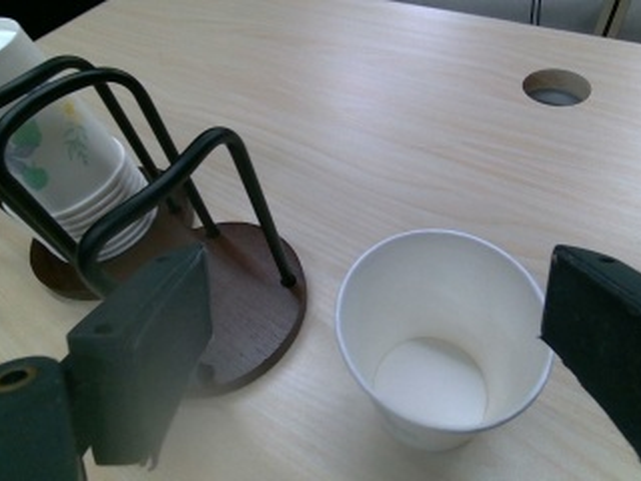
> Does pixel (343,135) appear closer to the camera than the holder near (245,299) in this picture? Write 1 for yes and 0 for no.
0
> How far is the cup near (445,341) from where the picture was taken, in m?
0.220 meters
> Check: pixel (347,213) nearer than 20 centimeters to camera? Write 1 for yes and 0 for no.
0
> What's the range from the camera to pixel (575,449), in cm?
18.1 centimeters
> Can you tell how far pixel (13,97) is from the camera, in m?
0.184 meters
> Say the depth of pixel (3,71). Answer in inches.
7.7 inches
